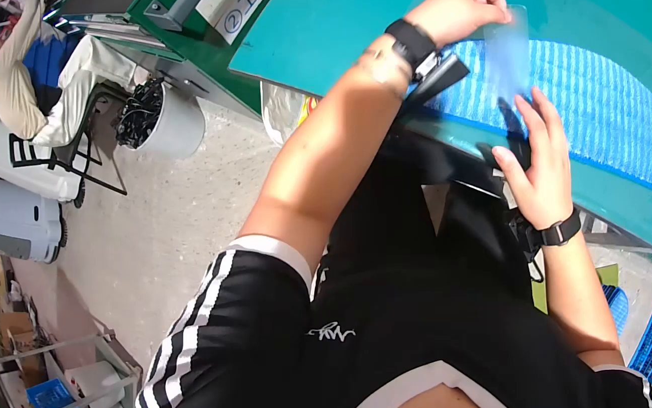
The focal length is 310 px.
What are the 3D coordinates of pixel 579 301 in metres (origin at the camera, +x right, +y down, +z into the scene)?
(0.283, 0.116, 0.250)

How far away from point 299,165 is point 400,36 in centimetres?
15.3

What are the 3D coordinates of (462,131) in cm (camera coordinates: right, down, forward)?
(15.6, -8.5, 32.5)

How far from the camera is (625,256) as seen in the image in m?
0.785

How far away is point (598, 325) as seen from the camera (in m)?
0.236

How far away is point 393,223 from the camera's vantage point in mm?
560

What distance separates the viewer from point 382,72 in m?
0.266

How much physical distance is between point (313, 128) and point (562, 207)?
0.272m

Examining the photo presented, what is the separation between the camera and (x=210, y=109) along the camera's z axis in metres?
1.311

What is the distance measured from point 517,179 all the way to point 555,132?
0.066m

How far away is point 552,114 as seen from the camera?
0.787 ft

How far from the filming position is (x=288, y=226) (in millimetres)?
287

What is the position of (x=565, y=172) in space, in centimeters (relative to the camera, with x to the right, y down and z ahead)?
(24.5, -3.4, 24.7)

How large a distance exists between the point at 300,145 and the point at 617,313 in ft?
3.470

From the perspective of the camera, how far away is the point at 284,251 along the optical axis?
24.7cm

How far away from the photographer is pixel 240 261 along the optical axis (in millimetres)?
234
